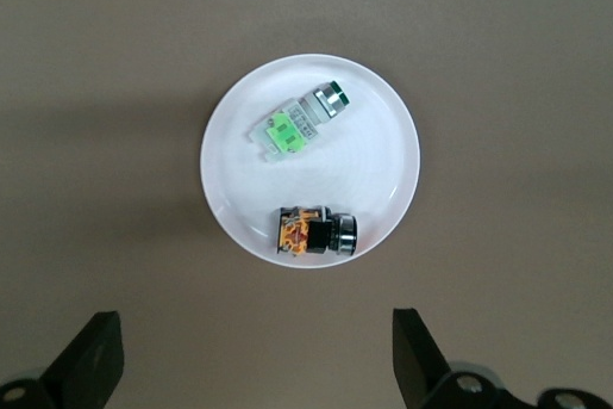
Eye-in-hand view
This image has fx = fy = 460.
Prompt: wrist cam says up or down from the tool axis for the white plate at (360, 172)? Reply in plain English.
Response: Up, in its own frame.

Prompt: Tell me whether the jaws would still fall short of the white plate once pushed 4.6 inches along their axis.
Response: Yes.

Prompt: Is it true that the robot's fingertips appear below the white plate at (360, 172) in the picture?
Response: Yes.

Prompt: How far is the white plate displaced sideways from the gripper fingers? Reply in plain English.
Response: That's 3.0 inches to the right.

